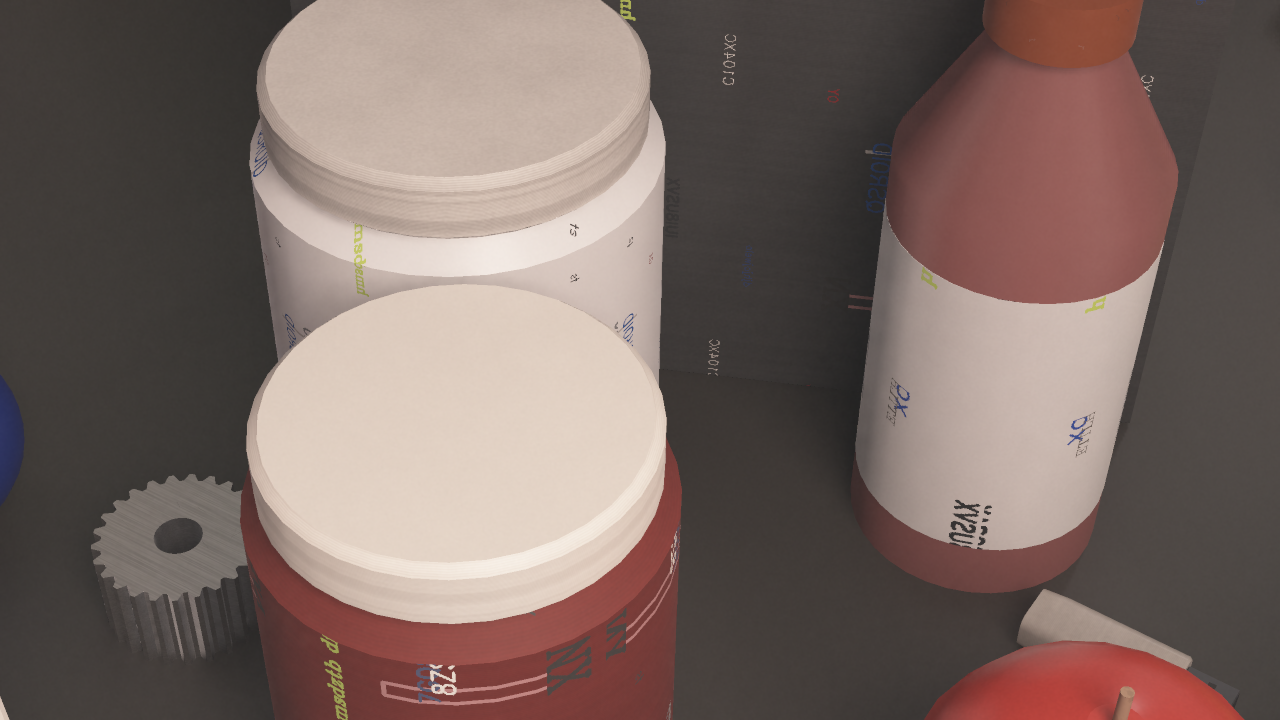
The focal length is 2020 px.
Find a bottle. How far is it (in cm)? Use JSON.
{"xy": [1011, 297], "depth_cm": 40.8}
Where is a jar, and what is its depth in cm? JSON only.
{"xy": [463, 515], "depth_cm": 33.6}
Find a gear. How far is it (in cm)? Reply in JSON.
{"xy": [176, 570], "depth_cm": 44.1}
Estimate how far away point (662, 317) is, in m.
0.510
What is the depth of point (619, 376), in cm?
36.1
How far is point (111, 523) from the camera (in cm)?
45.1
